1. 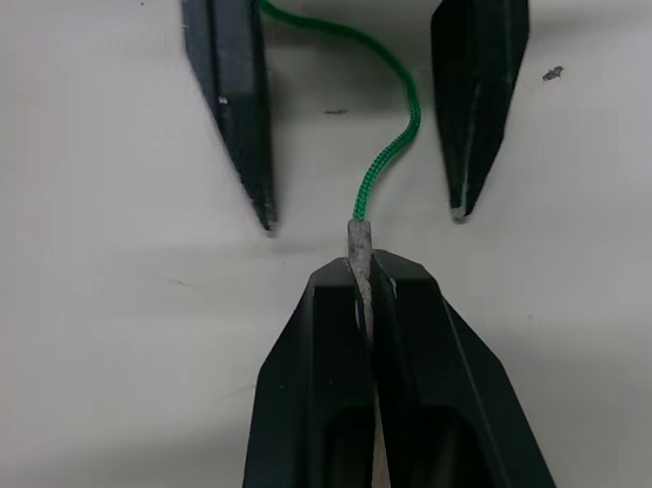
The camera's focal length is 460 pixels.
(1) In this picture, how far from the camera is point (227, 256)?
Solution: I'd estimate 10.3 cm.
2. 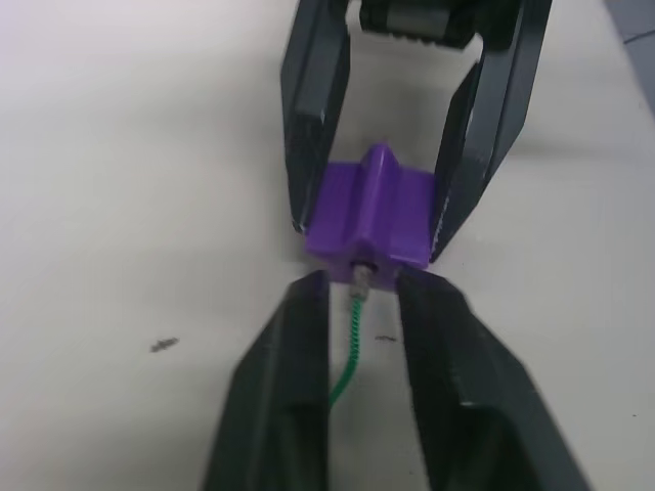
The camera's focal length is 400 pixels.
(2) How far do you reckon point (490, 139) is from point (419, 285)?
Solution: Straight line: 4.1 cm.
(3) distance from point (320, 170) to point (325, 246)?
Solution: approx 2.0 cm
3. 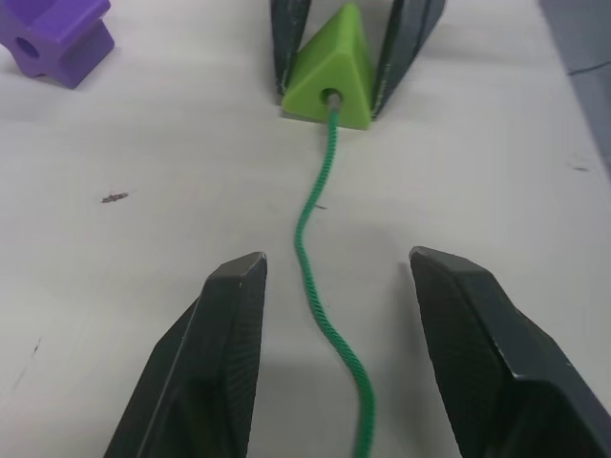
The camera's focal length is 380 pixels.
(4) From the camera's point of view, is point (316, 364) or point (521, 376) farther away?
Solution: Point (316, 364) sits farther back.
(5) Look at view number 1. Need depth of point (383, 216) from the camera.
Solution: 10.6 cm or so.
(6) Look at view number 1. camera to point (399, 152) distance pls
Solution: 11.2 cm, roughly.
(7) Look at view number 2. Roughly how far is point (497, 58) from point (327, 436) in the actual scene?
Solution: It's about 9.2 cm.
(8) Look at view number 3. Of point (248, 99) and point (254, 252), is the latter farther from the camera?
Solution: nope
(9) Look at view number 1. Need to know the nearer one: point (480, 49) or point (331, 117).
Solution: I'd say point (480, 49).
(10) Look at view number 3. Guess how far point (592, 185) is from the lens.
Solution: It's 12.3 cm away.
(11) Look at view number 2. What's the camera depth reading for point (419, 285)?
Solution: Looks like 8.2 cm.
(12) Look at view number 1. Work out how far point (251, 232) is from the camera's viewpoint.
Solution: Roughly 10.5 cm.
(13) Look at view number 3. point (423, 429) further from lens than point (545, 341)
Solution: yep
